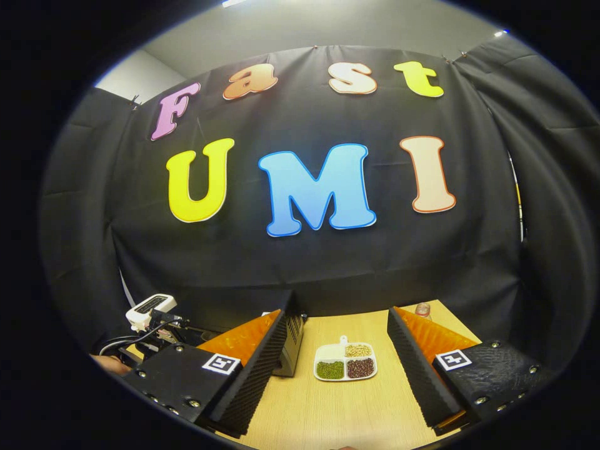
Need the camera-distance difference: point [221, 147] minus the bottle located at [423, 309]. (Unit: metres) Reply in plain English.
Around 0.295 m, I think.
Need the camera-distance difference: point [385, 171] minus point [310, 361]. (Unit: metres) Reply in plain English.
Around 0.117 m, I think.
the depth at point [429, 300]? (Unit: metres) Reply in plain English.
Point [429, 300] sits about 0.574 m away.
